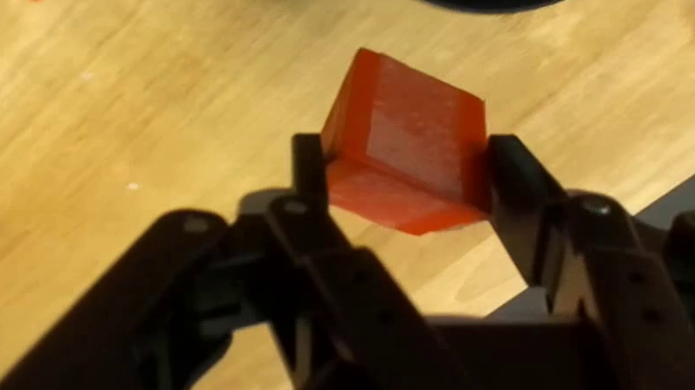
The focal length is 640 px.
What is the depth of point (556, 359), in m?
0.088
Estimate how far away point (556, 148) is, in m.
0.408
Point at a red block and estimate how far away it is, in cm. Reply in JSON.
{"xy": [403, 137], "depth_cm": 15.8}
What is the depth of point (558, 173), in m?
0.420
